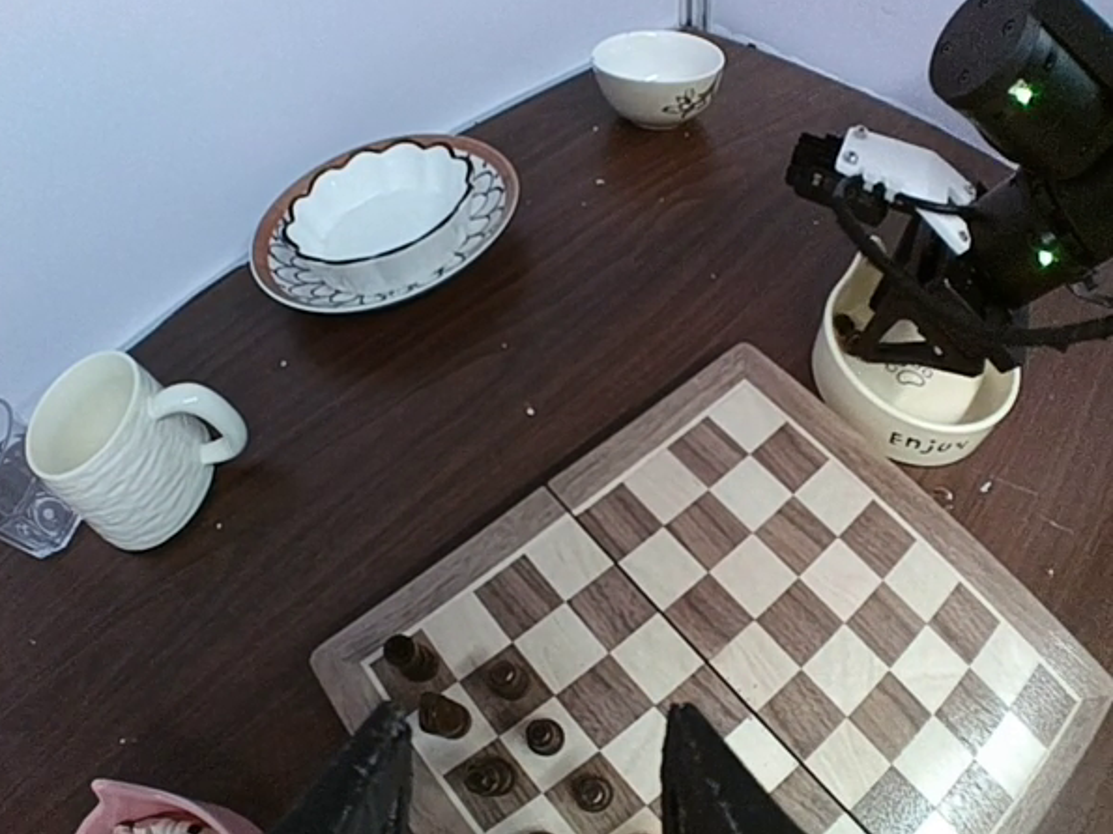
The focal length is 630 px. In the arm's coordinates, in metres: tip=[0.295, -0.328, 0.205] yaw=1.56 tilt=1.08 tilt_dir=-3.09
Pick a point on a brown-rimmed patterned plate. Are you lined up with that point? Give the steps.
Brown-rimmed patterned plate: pixel (292, 281)
Where the gripper would land if it went straight down: (584, 783)
Offset right in the image: about -0.189 m
Offset up in the image: about 0.306 m
Image right, in the arm's axes = (cos(yaw), sin(yaw)) = (cos(1.56), sin(1.56)) = (0.011, 1.000)
Image up, in the arm's axes = (-sin(yaw), cos(yaw)) = (-1.000, 0.011)
Move = offset right * image right + offset up * image up = -0.189 * (0.011, 1.000) + 0.306 * (-1.000, 0.011) = (-0.308, -0.186) m
Target = tip + move = (0.295, -0.328) + (-0.308, -0.186) = (-0.013, -0.514) m
Distance to move = sqrt((-0.308)^2 + (-0.186)^2) = 0.360 m
Lined up (within 0.02 m)? 0.360 >= 0.02, so no
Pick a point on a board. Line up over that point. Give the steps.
Board: pixel (728, 561)
Where the gripper would land if it went straight down: (584, 783)
Offset right in the image: about 0.068 m
Offset up in the image: about 0.095 m
Image right, in the arm's axes = (cos(yaw), sin(yaw)) = (cos(1.56), sin(1.56)) = (0.011, 1.000)
Image up, in the arm's axes = (-sin(yaw), cos(yaw)) = (-1.000, 0.011)
Move = offset right * image right + offset up * image up = 0.068 * (0.011, 1.000) + 0.095 * (-1.000, 0.011) = (-0.094, 0.069) m
Target = tip + move = (0.295, -0.328) + (-0.094, 0.069) = (0.201, -0.259) m
Distance to move = sqrt((-0.094)^2 + 0.069^2) = 0.117 m
Already lined up (within 0.02 m)? 0.117 >= 0.02, so no
